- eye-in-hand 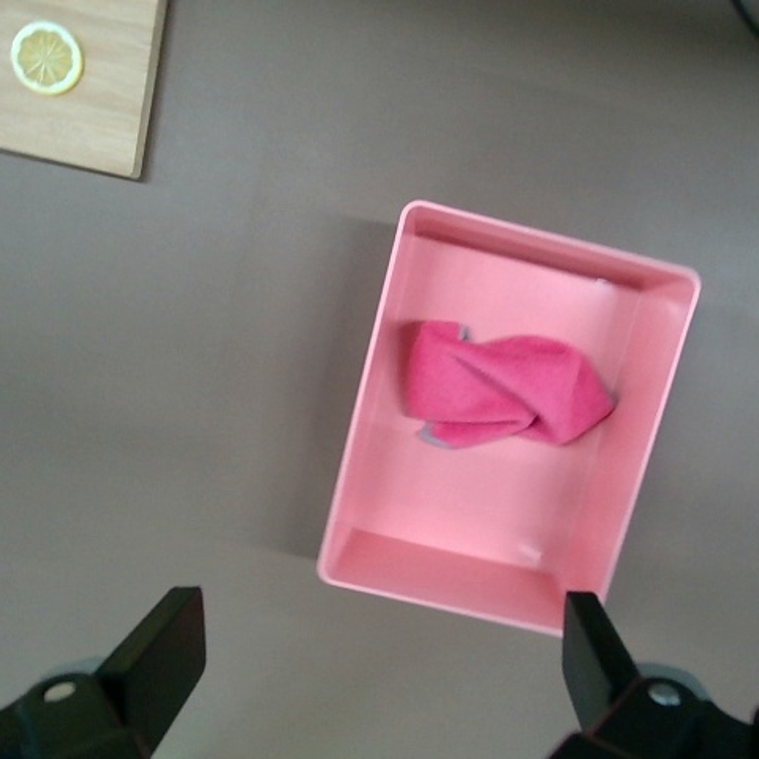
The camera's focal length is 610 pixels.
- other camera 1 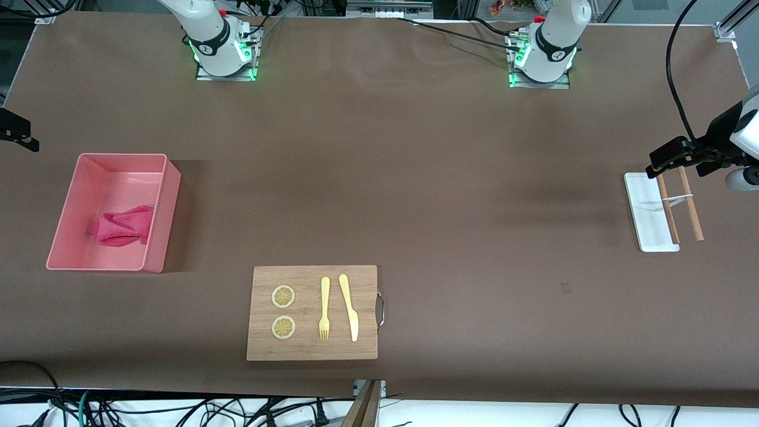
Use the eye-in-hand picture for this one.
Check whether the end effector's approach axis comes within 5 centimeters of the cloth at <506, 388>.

no

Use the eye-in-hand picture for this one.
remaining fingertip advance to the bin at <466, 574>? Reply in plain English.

The approach depth from the fingertips to the bin at <466, 574> is about 39.1 centimeters.

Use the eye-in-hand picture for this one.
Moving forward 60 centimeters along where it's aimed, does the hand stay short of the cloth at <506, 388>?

no

